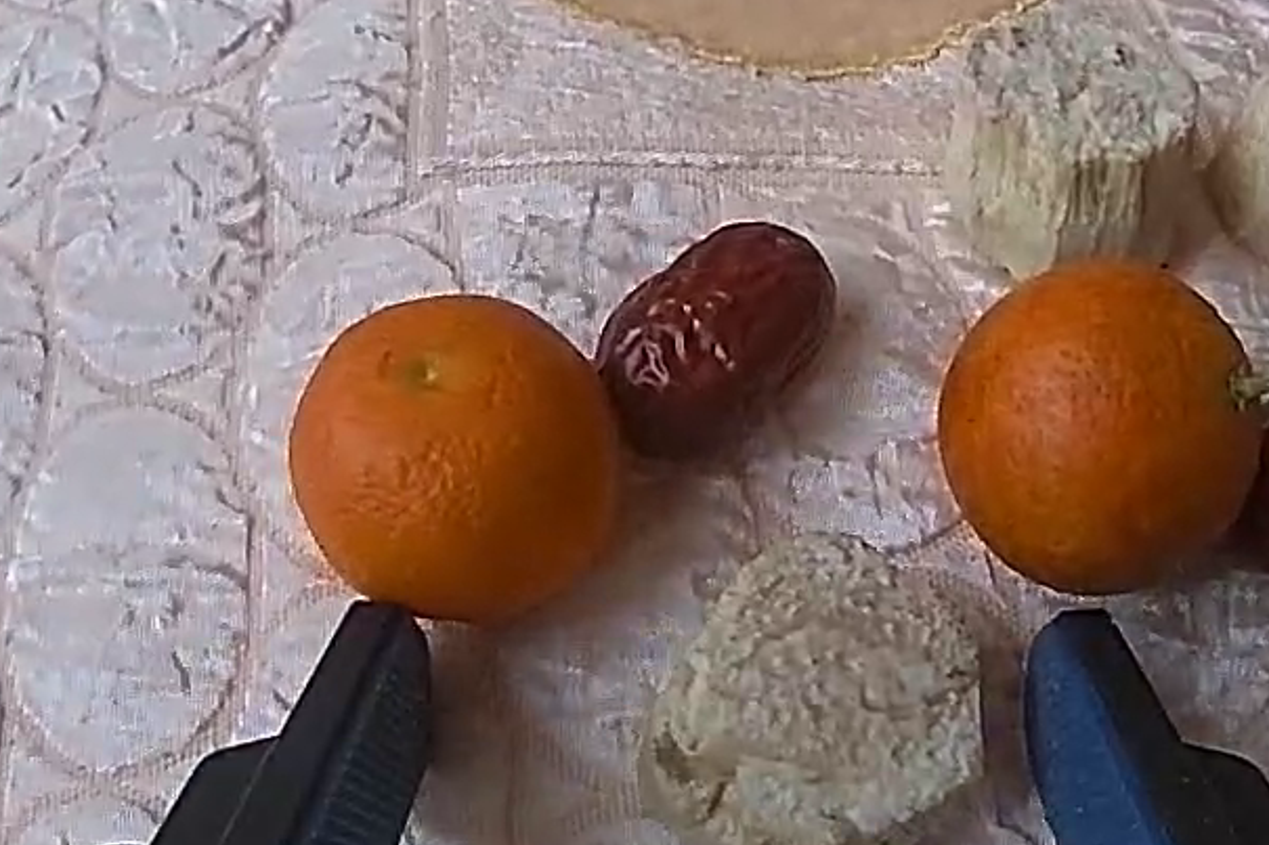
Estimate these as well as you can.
How wide is the rough beige chunk @ <816, 716> where the fingers would close on it, in centimetres?

3.2

How far away does the rough beige chunk @ <816, 716> sit from the point where this was shot, in centimetres?

10.8

